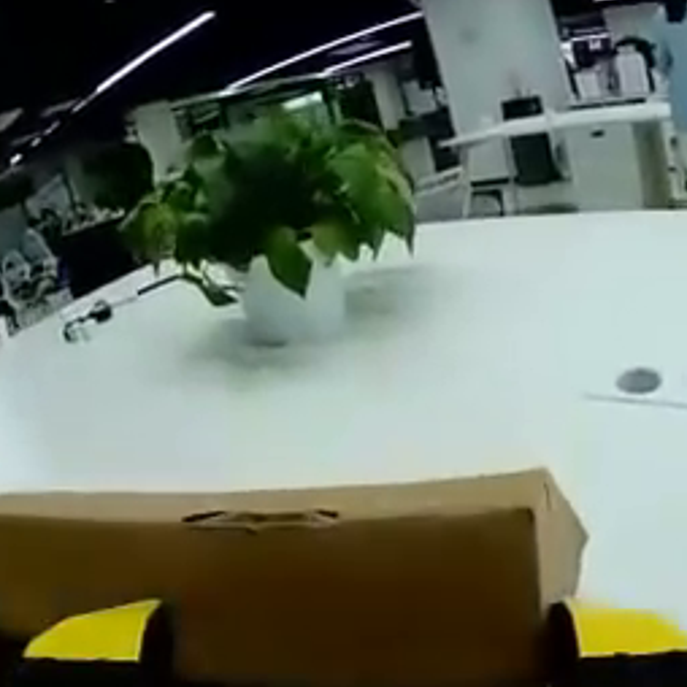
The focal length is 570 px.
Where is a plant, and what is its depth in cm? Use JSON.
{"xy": [279, 187], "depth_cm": 61.6}
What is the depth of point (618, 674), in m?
0.077
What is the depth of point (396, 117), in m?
5.386
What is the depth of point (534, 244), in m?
0.870
